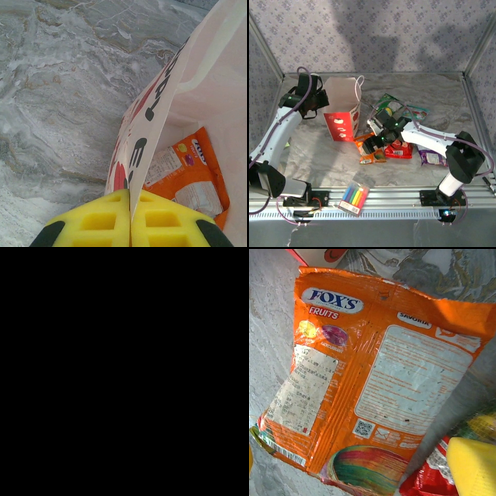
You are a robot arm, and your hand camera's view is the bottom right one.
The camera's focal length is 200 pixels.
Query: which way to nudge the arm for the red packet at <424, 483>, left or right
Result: To bring the tool in line with the red packet at <424, 483>, nudge it right.
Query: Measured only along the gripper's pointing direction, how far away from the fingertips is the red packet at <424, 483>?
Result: Depth-wise, along the approach, the red packet at <424, 483> lies in front of the fingers by 0.023 metres.
